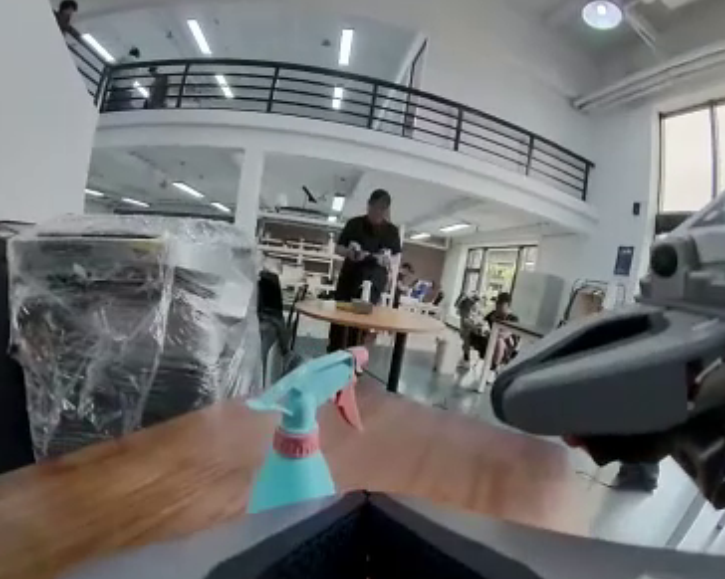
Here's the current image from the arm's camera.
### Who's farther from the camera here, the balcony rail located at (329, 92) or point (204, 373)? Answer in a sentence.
When the balcony rail located at (329, 92) and point (204, 373) are compared by camera distance, the farther is the balcony rail located at (329, 92).

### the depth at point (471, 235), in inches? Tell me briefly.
Point (471, 235) lies at roughly 220.8 in from the camera.

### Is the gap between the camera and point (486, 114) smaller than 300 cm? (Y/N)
N

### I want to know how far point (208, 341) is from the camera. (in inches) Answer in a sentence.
Seen from the camera, point (208, 341) lies at a depth of 23.2 in.

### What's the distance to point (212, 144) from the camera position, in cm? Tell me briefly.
Along the camera's viewing axis, point (212, 144) is 346.5 cm out.

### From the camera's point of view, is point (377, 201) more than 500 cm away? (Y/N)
N

